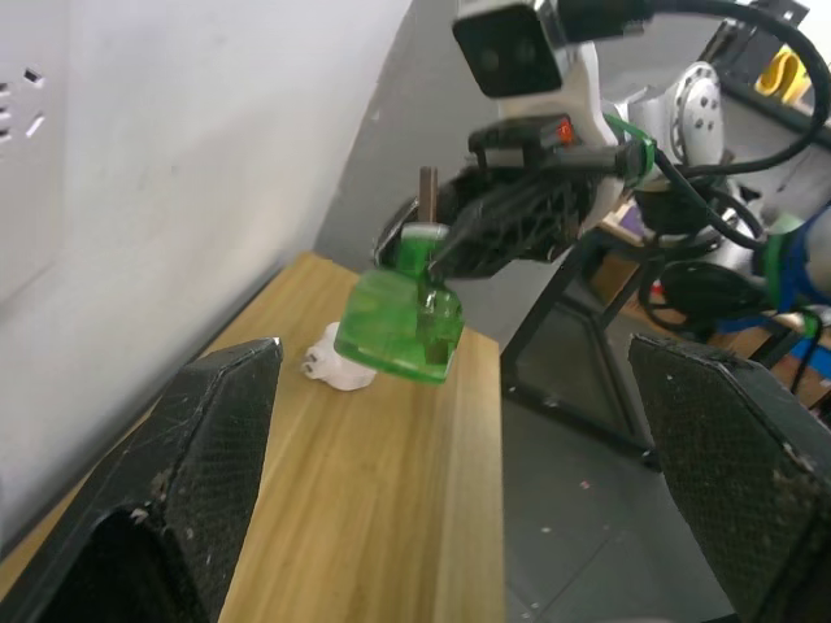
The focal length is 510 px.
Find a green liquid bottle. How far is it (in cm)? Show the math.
Pixel: (403, 323)
Endpoints: (386, 371), (435, 223)
Apparent size = sqrt((435 - 386)^2 + (371 - 223)^2) = 156 px
True size ≈ 6.4 cm
Distance from the camera = focal length * true size / apparent size = 510 * 6.4 / 156 = 20.9 cm
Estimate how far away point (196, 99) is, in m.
0.29
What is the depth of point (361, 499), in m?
0.39
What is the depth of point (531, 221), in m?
0.21
